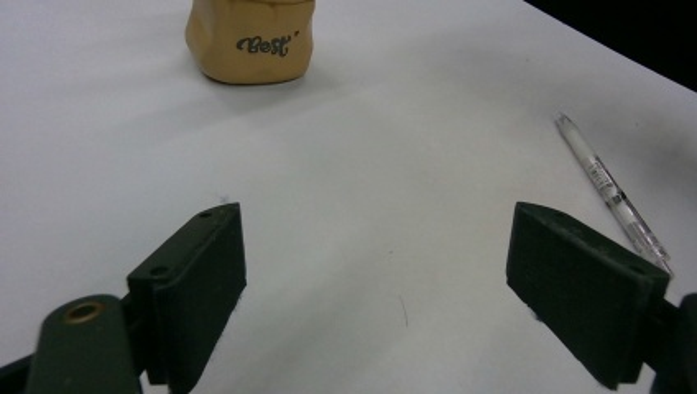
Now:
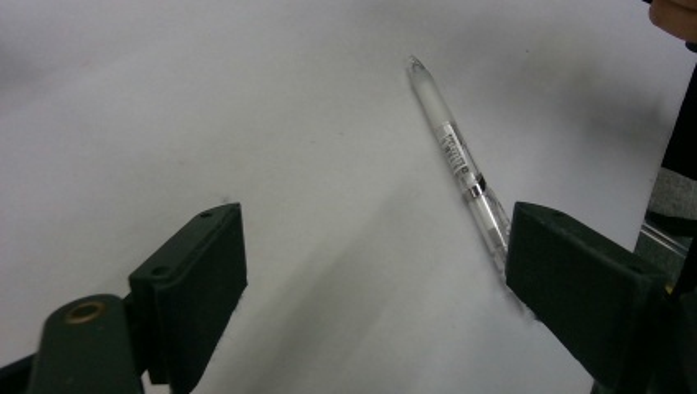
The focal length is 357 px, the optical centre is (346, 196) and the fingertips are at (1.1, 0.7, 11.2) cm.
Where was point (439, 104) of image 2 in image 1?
[585, 144]
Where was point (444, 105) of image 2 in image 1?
[589, 146]
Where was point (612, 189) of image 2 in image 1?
out of view
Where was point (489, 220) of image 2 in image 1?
[628, 218]
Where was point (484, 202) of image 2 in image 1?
[624, 207]
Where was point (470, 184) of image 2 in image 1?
[613, 194]
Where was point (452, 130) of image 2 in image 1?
[597, 161]
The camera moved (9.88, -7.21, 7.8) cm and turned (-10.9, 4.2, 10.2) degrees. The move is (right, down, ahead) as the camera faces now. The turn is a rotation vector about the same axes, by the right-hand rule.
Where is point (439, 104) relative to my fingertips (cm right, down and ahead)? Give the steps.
In image 1: (585, 144)
Lens distortion: small
Corrected for the turn = (585, 144) rotated by (10.9, -4.2, -10.2) degrees = (542, 35)
Disparity in x = 542 - 439 = 103 px
Pixels from centre = 542 - 346 = 196 px
Depth = (focal length × move right - pixels from centre × move ahead) / disparity = (357 × 9.88 - 196 × 7.8) / 103 = (3527.16 - 1528.8) / 103 = 1998.36 / 103 = 19.4 cm
Right of the camera = (x - centre x) × depth / focal length = (439 - 346) × 19.4 / 357 = 5.1 cm
Down from the camera = (y - centre y) × depth / focal length = (104 - 196) × 19.4 / 357 = -5.0 cm
Offset = (right, down, depth) - fingertips = (5.1, -5.0, 19.4) - (1.1, 0.7, 11.2) = (4.0, -5.7, 8.2) cm
Is that point where the fingertips would close? no
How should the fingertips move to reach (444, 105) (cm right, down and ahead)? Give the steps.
In image 1: (589, 146)
Lens distortion: small
Corrected for the turn = (589, 146) rotated by (10.9, -4.2, -10.2) degrees = (546, 37)
Disparity in x = 546 - 444 = 102 px
Pixels from centre = 546 - 346 = 200 px
Depth = (focal length × move right - pixels from centre × move ahead) / disparity = (357 × 9.88 - 200 × 7.8) / 102 = (3527.16 - 1560) / 102 = 1967.16 / 102 = 19.3 cm
Right of the camera = (x - centre x) × depth / focal length = (444 - 346) × 19.3 / 357 = 5.3 cm
Down from the camera = (y - centre y) × depth / focal length = (105 - 196) × 19.3 / 357 = -4.9 cm
Offset = (right, down, depth) - fingertips = (5.3, -4.9, 19.3) - (1.1, 0.7, 11.2) = (4.2, -5.6, 8.1) cm
Is that point where the fingertips would close? no
